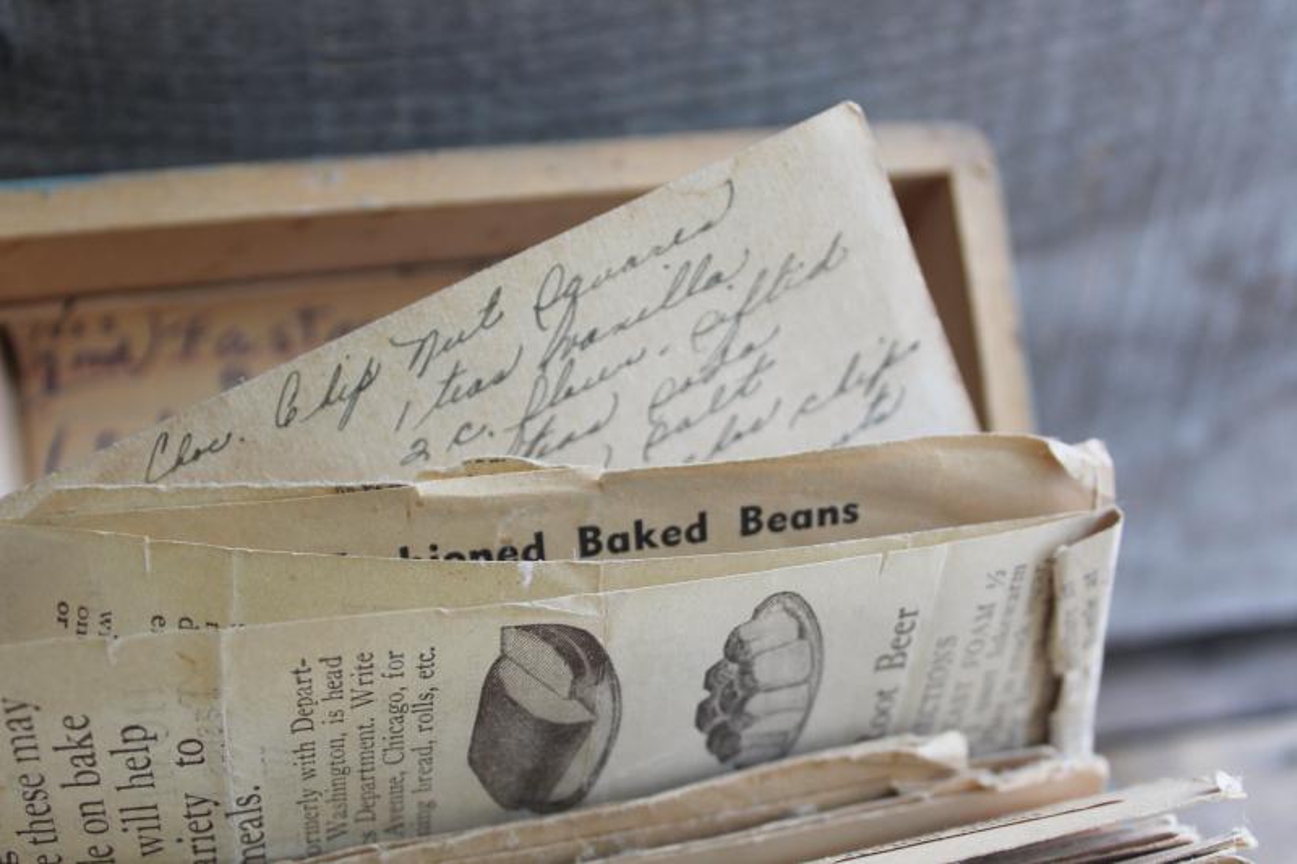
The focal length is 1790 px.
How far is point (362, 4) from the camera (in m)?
0.244
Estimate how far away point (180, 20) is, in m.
0.240
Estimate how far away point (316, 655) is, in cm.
18.1
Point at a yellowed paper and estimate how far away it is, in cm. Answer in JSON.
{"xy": [646, 508], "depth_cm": 19.2}
